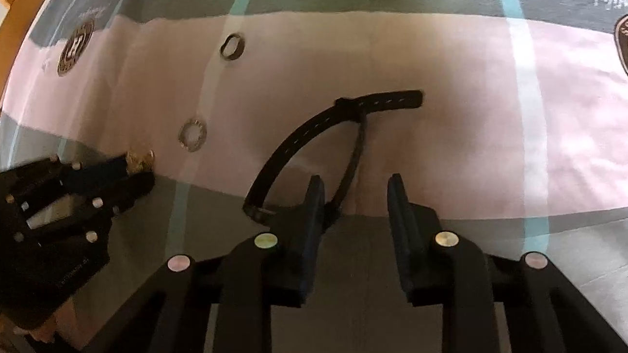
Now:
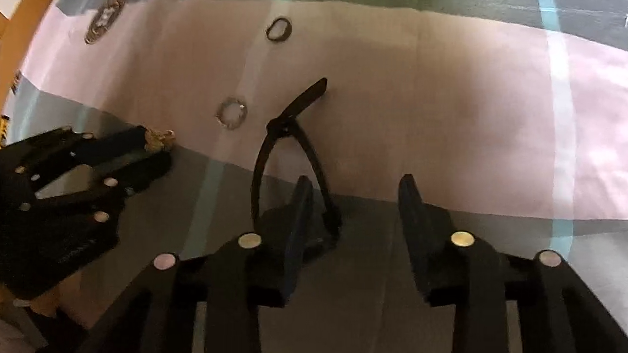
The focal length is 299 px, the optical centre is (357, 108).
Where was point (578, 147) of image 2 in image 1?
[549, 137]
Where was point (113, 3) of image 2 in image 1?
[81, 32]
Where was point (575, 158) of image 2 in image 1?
[547, 150]
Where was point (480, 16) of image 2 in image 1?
[435, 11]
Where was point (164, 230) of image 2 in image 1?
[143, 254]
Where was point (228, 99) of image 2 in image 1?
[189, 121]
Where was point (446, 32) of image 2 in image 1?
[400, 31]
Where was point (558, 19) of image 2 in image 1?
[520, 5]
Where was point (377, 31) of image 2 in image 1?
[329, 38]
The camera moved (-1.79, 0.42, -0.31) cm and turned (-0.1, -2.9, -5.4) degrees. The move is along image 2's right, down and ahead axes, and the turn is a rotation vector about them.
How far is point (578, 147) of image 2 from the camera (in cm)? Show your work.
In image 1: (549, 137)
Lens distortion: too large to triangulate
Depth ≈ 14.5 cm
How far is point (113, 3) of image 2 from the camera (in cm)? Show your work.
In image 1: (81, 32)
Lens distortion: too large to triangulate
Depth ≈ 27.5 cm
